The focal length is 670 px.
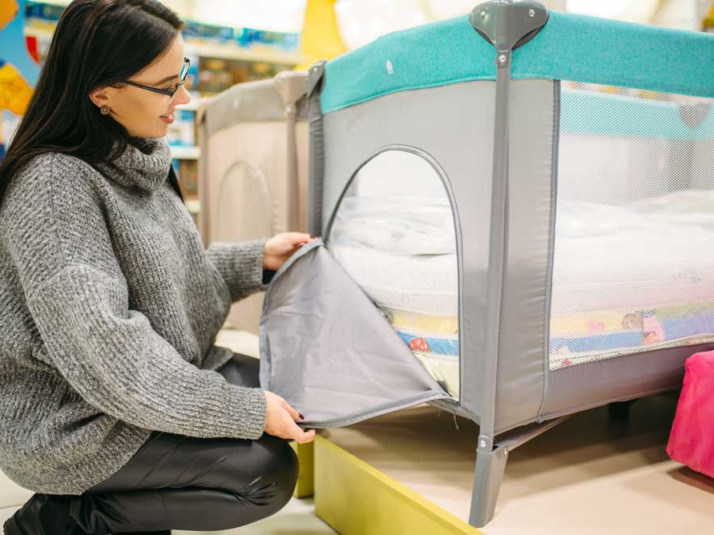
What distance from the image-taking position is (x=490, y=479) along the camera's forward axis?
103 cm

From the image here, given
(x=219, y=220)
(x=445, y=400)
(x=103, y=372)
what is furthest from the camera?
(x=219, y=220)

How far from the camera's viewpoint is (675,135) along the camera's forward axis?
117cm

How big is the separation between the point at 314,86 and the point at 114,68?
1.87 feet

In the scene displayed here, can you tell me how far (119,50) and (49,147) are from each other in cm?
18

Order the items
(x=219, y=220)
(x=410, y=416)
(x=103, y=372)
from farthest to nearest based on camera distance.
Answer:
(x=219, y=220), (x=410, y=416), (x=103, y=372)

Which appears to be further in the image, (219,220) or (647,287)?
(219,220)

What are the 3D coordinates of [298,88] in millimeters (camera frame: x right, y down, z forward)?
(-151, -463, 1732)

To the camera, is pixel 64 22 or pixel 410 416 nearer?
pixel 64 22

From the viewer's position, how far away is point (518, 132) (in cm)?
97

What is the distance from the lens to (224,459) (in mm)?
1053

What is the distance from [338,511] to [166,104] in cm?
82

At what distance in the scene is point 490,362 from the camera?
1004mm

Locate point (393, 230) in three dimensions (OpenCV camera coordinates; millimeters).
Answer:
(69, -72, 1288)

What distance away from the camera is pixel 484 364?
1029 millimetres

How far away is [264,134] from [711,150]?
1194 millimetres

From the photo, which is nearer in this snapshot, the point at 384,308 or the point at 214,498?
the point at 214,498

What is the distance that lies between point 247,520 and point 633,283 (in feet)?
2.48

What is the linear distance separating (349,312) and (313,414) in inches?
8.1

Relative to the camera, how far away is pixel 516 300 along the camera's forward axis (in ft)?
3.32

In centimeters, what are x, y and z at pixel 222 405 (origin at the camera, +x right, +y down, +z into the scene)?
(-20, 21, 100)

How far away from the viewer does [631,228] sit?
115 centimetres

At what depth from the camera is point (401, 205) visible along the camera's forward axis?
127cm
